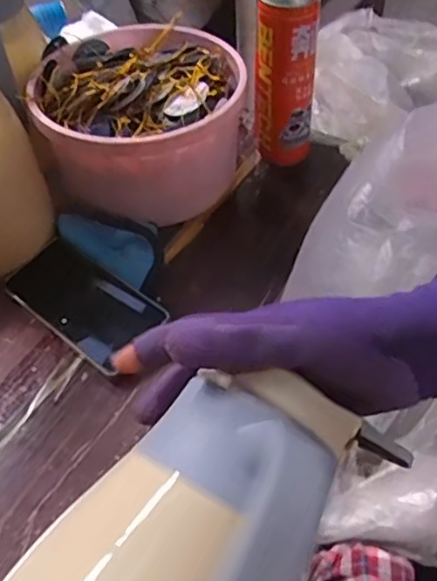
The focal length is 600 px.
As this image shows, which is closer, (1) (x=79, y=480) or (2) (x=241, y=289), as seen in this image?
(1) (x=79, y=480)

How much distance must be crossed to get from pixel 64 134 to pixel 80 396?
0.240m

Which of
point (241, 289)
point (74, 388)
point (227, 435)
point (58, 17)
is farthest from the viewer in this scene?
point (58, 17)

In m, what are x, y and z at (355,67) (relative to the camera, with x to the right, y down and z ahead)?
(0.288, -0.469, 1.197)

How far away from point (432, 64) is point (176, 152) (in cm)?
102.7

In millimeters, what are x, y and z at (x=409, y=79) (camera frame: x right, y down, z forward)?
(456, -503, 1357)

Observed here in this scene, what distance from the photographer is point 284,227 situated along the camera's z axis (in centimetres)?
66.5

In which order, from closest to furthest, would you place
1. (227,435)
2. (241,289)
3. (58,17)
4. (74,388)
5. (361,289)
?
(227,435) < (361,289) < (74,388) < (241,289) < (58,17)

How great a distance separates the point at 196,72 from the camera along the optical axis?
60.1cm

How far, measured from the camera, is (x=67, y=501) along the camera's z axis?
0.475 metres

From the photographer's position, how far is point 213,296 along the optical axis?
0.609 metres

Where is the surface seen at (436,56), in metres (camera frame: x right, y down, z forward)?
(0.500, -0.536, 1.294)

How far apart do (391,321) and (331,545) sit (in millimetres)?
309

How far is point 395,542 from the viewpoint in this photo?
0.500 meters

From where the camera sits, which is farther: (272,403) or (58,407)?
(58,407)

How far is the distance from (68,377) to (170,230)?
185 millimetres

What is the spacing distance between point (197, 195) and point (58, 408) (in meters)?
0.248

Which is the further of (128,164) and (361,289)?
(128,164)

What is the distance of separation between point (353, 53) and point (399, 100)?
19.5 cm

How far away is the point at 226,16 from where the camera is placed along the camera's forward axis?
3.623 ft

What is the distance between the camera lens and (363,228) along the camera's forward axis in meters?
0.479

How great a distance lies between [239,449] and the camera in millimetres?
264

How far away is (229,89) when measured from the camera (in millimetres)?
590
